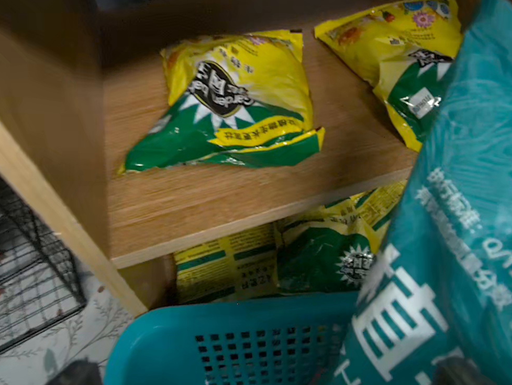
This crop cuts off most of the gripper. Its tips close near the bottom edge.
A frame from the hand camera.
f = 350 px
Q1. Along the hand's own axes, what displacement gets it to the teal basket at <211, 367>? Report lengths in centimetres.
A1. You'd move 3.9 centimeters left, 15.9 centimeters down and 11.9 centimeters forward.

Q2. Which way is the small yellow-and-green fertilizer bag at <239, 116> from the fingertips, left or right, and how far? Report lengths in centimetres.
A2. Around 1.3 centimeters left.

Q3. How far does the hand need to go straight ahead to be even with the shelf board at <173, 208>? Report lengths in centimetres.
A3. 11.4 centimeters in the pointing direction.

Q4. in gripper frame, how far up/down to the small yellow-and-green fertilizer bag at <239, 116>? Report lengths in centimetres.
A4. You'd move 2.7 centimeters up.

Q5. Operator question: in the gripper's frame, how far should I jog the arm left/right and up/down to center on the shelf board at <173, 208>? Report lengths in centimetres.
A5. The in-plane displacement from the gripper axis to the shelf board at <173, 208> amounts to 5.2 centimeters left and 2.1 centimeters down.

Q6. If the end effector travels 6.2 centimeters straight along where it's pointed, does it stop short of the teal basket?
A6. yes

